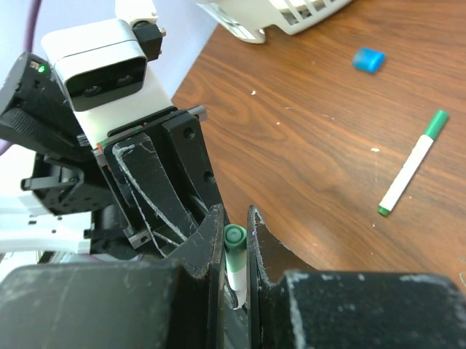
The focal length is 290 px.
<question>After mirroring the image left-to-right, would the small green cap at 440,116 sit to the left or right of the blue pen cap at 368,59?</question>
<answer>Left.</answer>
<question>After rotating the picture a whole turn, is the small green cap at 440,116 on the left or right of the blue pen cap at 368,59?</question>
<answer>Right.</answer>
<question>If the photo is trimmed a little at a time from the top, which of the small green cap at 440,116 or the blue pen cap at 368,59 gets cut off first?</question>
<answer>The blue pen cap.</answer>
